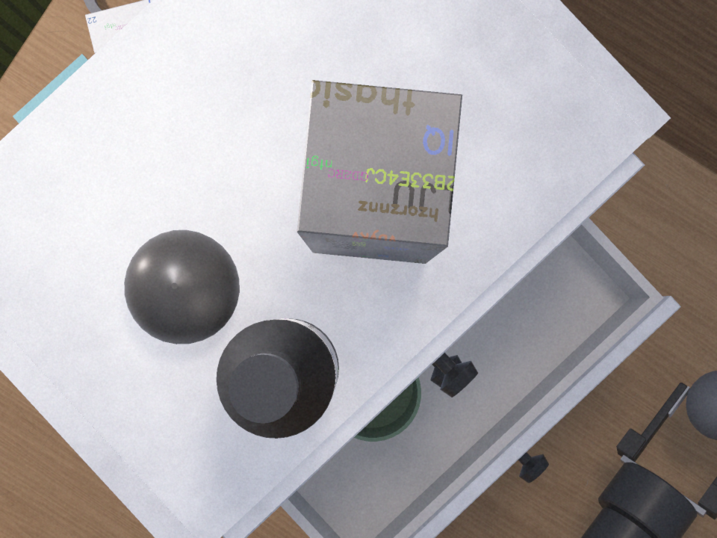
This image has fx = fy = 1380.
sensor-to-point (x=24, y=34) distance: 224.3 cm
nearest to cam (the box near (x=379, y=171)|the ball near (x=181, y=287)): the box
camera depth of the bottle near (x=277, y=376): 60.5 cm
the ball near (x=181, y=287) → the box near (x=379, y=171) length: 19.1 cm
spatial distance the bottle near (x=277, y=376) to point (x=24, y=34): 176.7 cm
range to point (x=180, y=451): 83.4 cm
